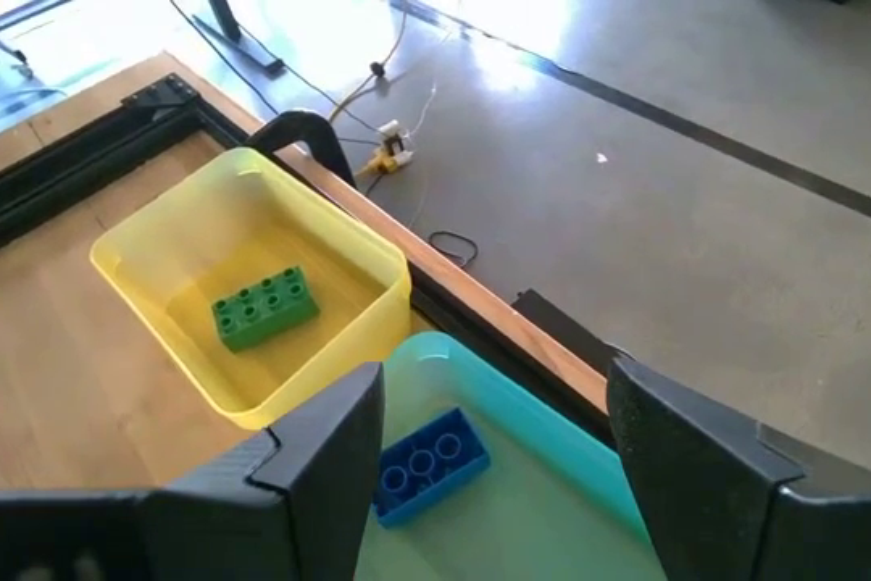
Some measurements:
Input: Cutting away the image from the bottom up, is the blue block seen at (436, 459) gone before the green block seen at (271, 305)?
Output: yes
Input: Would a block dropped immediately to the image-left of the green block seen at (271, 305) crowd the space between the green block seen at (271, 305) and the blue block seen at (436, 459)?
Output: no
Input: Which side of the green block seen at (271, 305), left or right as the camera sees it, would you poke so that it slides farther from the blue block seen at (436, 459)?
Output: right
